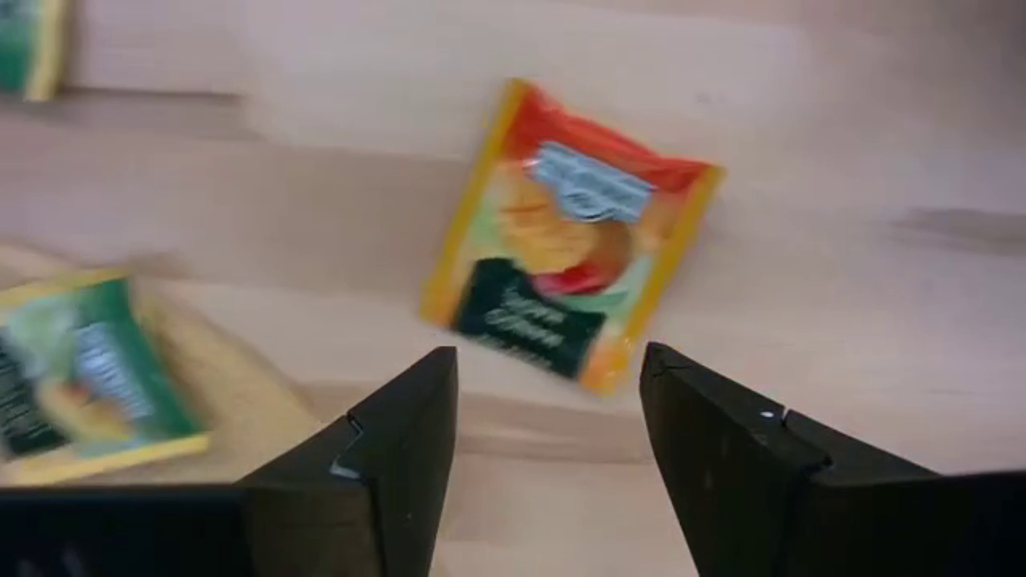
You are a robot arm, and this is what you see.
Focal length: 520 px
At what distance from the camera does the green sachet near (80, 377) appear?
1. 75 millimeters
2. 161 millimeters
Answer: 2. 161 millimeters
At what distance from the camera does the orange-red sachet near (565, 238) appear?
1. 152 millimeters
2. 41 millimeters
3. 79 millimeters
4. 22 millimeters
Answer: 1. 152 millimeters
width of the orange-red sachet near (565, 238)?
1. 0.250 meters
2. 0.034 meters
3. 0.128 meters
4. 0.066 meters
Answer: 4. 0.066 meters
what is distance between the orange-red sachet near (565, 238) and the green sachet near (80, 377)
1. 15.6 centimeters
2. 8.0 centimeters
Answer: 1. 15.6 centimeters
